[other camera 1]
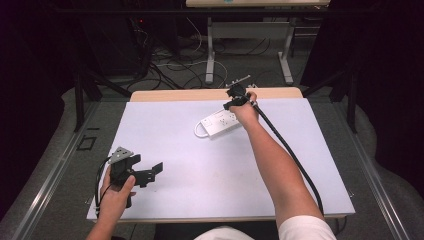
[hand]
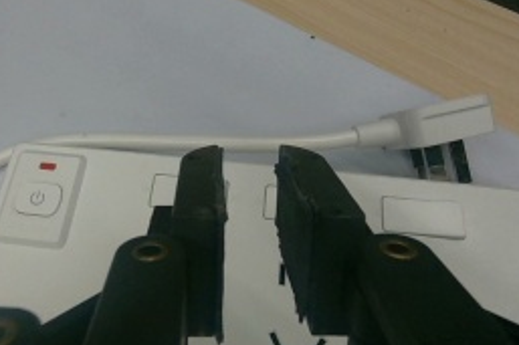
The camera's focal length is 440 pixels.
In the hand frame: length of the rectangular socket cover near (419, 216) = 2.9 cm
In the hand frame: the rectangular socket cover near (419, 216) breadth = 1.3 cm
